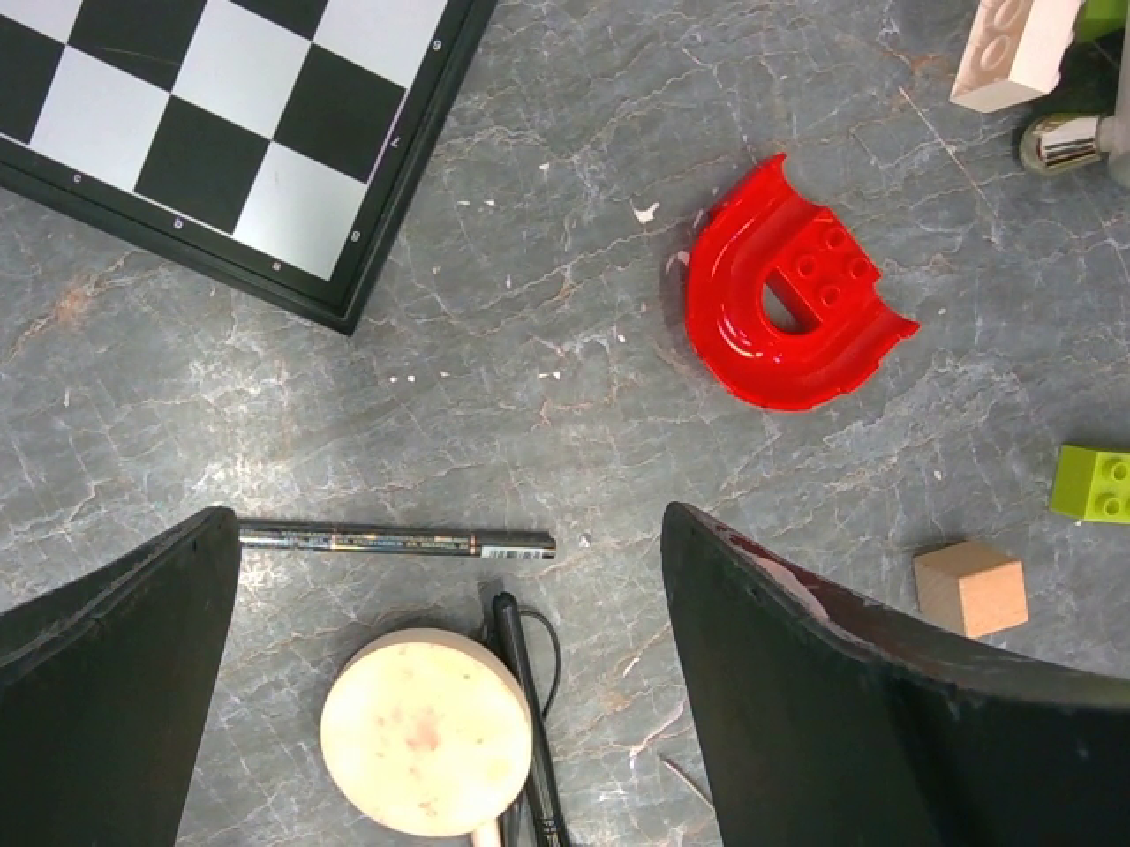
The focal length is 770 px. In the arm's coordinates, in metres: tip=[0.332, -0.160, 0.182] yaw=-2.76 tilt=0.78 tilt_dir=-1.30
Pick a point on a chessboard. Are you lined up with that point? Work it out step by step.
Chessboard: at (218, 124)
Where the gripper would land if it went straight down: (408, 427)
Offset right in the image ≈ -0.065 m
Offset up in the image ≈ 0.109 m
Image right, in the arm's axes = (cos(yaw), sin(yaw)) = (cos(-2.76), sin(-2.76)) = (-0.928, -0.372)
Image up, in the arm's axes = (-sin(yaw), cos(yaw)) = (0.372, -0.928)
Move = offset right × image right + offset up × image up = -0.065 × (-0.928, -0.372) + 0.109 × (0.372, -0.928) = (0.101, -0.077) m
New position = tip + move = (0.332, -0.160) + (0.101, -0.077) = (0.433, -0.237) m
Length of the move = √(0.101² + (-0.077)²) = 0.127 m
Lined up (within 0.02 m)? 0.127 ≥ 0.02, so no
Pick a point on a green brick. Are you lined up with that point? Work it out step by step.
Green brick: at (1113, 486)
Where the gripper would land if it went straight down: (408, 427)
Offset right in the image ≈ 0.313 m
Offset up in the image ≈ -0.032 m
Image right, in the arm's axes = (cos(yaw), sin(yaw)) = (cos(-2.76), sin(-2.76)) = (-0.928, -0.372)
Image up, in the arm's axes = (-sin(yaw), cos(yaw)) = (0.372, -0.928)
Move = offset right × image right + offset up × image up = 0.313 × (-0.928, -0.372) + (-0.032) × (0.372, -0.928) = (-0.302, -0.087) m
New position = tip + move = (0.332, -0.160) + (-0.302, -0.087) = (0.030, -0.247) m
Length of the move = √((-0.302)² + (-0.087)²) = 0.314 m
Lined up (within 0.02 m)? 0.314 ≥ 0.02, so no
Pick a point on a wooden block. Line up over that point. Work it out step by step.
Wooden block: at (971, 590)
Where the gripper would land if it went straight down: (408, 427)
Offset right in the image ≈ 0.239 m
Offset up in the image ≈ -0.073 m
Image right, in the arm's axes = (cos(yaw), sin(yaw)) = (cos(-2.76), sin(-2.76)) = (-0.928, -0.372)
Image up, in the arm's axes = (-sin(yaw), cos(yaw)) = (0.372, -0.928)
Move = offset right × image right + offset up × image up = 0.239 × (-0.928, -0.372) + (-0.073) × (0.372, -0.928) = (-0.249, -0.021) m
New position = tip + move = (0.332, -0.160) + (-0.249, -0.021) = (0.083, -0.181) m
Length of the move = √((-0.249)² + (-0.021)²) = 0.250 m
Lined up before moving (within 0.02 m)? 0.250 ≥ 0.02, so no
